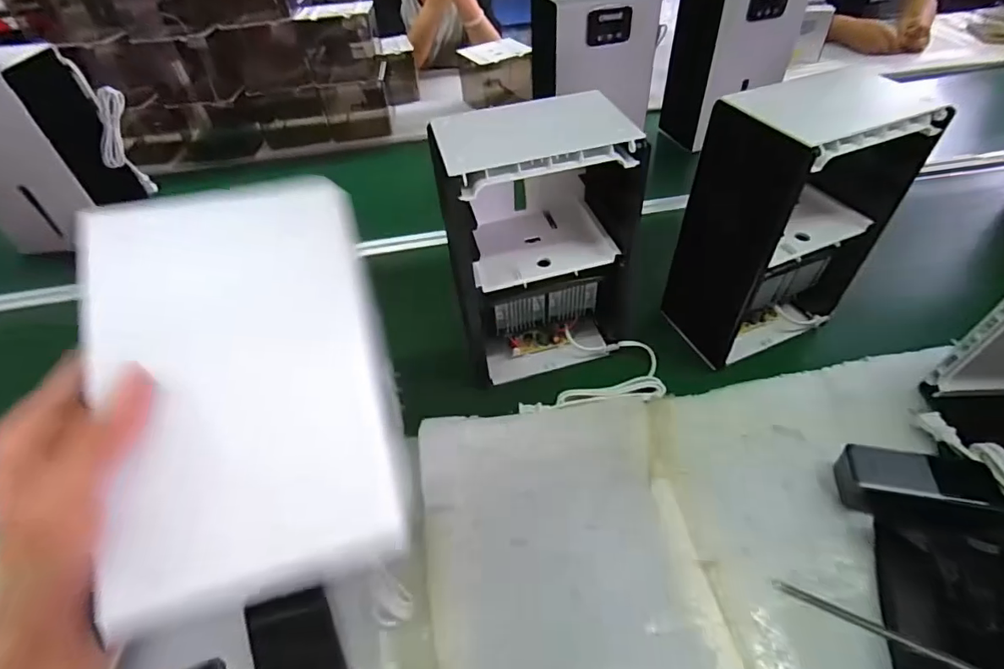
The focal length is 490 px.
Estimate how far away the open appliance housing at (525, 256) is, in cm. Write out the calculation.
Edge pixels: (538, 99), (538, 375)
Physical size ~ 35.6 cm
Size in the image = 375 - 99 = 276 px
Distance from the camera = focal length * physical size / size in the image = 490 * 35.6 / 276 = 63.2 cm
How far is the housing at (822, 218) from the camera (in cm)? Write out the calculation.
Edge pixels: (890, 79), (712, 369)
Physical size ~ 44.3 cm
Size in the image = sqrt((890 - 712)**2 + (369 - 79)**2) = 340 px
Distance from the camera = focal length * physical size / size in the image = 490 * 44.3 / 340 = 63.8 cm
